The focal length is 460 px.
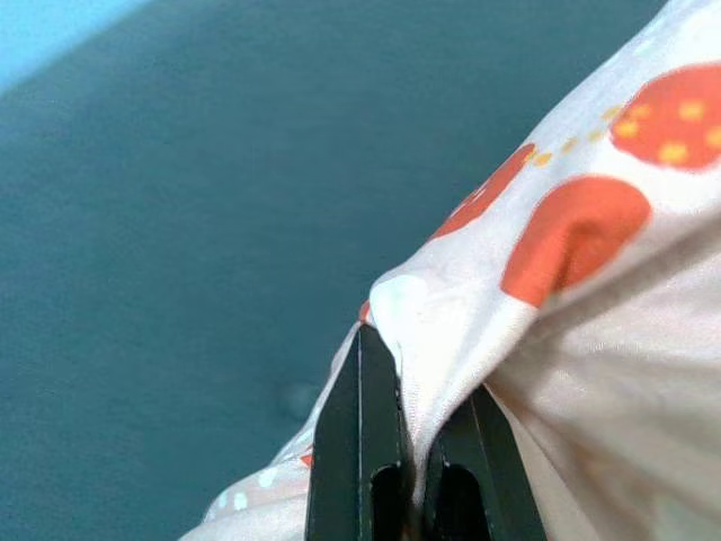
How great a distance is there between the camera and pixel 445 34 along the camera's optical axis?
26.8 centimetres

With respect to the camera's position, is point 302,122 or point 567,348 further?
point 302,122

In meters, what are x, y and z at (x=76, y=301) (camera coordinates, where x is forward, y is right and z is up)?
(0.201, -0.126, -0.016)

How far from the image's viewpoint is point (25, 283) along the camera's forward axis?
0.640 feet

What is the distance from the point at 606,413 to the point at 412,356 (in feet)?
0.161

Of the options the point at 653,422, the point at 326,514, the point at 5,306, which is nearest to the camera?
the point at 326,514

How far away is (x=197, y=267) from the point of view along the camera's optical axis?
21.8 cm

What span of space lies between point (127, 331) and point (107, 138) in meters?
0.088

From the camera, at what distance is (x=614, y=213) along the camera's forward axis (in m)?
0.067

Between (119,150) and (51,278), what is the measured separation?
2.53 inches

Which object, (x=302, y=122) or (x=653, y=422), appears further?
(x=302, y=122)

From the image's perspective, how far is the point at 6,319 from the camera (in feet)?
0.631

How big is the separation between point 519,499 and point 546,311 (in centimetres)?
3.2

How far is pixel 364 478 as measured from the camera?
65mm

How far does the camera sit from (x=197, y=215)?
21.9 cm

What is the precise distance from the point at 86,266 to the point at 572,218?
20.5 centimetres

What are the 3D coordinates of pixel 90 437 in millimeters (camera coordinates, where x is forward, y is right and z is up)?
(201, -120, -76)

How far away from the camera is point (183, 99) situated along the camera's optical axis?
218 millimetres

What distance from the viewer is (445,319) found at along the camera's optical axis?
0.258ft

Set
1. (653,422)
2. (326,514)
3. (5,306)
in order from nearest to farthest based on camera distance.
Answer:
(326,514)
(653,422)
(5,306)

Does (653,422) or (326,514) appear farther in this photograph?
(653,422)

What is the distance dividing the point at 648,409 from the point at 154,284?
19.6cm

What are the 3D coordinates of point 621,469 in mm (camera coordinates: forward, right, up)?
(101, 58, -45)
